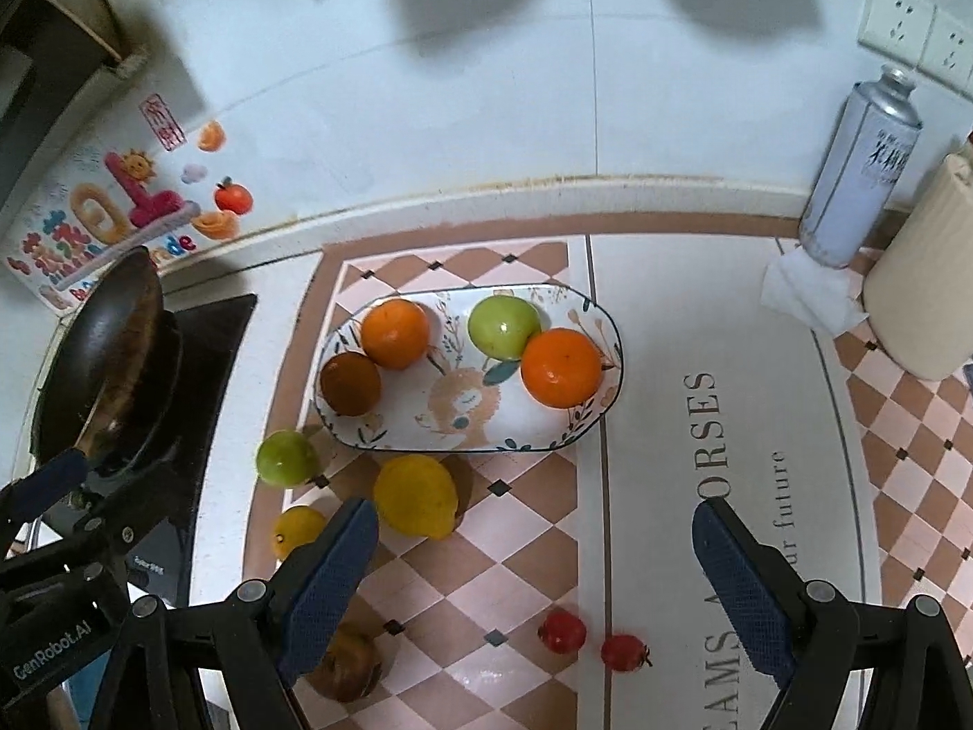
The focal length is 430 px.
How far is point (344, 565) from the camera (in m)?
0.09
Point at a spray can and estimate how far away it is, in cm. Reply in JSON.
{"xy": [859, 177], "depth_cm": 28.2}
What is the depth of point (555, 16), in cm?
25.3
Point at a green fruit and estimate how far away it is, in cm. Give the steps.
Position in the image: (504, 327)
Edges: (482, 352), (522, 299)
Span in pixels = √((522 − 482)² + (352 − 299)²) = 66 px
Actual span ≈ 5.3 cm
Distance from the camera = focal length × actual span / span in pixels = 430 × 5.3 / 66 = 34.5 cm
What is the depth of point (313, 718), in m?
0.24
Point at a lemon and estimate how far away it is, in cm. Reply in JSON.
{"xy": [416, 496], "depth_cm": 27.6}
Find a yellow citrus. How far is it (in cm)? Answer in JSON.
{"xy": [298, 530], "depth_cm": 27.3}
